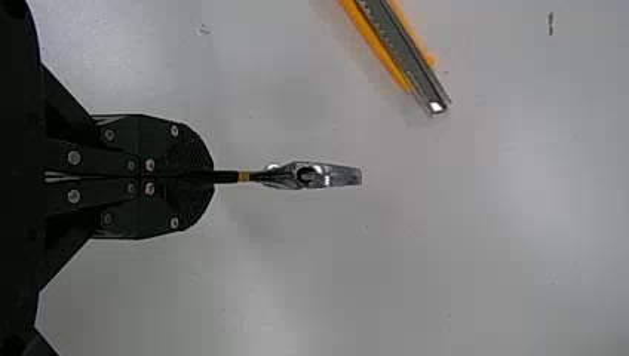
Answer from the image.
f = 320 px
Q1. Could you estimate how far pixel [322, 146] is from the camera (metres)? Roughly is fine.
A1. 0.24 metres

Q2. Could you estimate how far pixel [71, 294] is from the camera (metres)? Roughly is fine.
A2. 0.24 metres

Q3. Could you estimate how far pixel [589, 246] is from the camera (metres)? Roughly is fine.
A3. 0.30 metres

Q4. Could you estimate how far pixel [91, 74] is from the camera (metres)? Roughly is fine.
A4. 0.21 metres

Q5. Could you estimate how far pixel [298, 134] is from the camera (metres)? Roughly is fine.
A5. 0.24 metres

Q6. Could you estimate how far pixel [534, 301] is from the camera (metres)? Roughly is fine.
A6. 0.30 metres

